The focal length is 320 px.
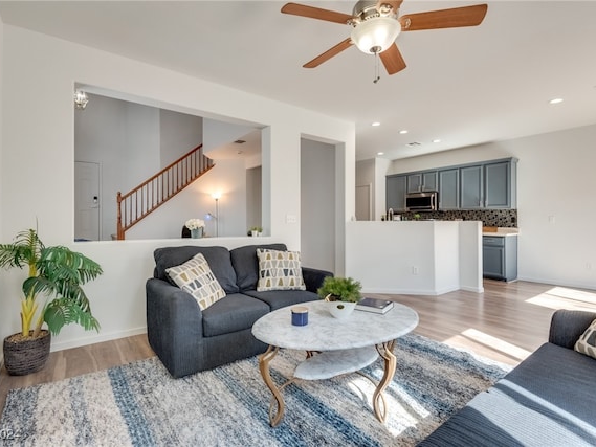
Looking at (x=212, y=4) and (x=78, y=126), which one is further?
(x=78, y=126)

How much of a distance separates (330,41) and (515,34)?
1.52 metres

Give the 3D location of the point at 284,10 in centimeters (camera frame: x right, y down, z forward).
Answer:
(-8, -122, 183)

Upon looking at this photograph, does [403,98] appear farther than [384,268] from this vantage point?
No

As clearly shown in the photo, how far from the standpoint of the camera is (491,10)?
236 centimetres

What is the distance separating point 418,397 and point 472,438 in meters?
1.04

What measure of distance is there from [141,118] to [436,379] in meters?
7.42

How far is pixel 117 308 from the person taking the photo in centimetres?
306

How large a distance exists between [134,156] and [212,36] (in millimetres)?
5221

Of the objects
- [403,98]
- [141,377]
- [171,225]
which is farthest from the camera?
[171,225]

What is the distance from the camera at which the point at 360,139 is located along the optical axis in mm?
6171

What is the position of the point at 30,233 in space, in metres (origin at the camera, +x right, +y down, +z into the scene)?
(-2.01, 0.08, 2.39)

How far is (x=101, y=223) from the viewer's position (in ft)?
21.6

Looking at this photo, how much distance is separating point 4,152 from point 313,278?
2.82 meters

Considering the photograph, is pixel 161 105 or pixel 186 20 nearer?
pixel 186 20

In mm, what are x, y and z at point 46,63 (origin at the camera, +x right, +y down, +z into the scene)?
(-2125, -1354, 2694)

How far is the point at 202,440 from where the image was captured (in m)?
1.64

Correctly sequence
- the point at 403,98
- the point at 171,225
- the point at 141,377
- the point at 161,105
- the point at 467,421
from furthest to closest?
the point at 171,225 → the point at 403,98 → the point at 161,105 → the point at 141,377 → the point at 467,421

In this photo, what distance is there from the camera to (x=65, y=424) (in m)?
1.76

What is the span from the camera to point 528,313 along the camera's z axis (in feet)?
12.7

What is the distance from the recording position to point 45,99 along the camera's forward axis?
269 centimetres

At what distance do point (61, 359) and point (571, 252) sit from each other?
7129mm

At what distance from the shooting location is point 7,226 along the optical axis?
99.4 inches
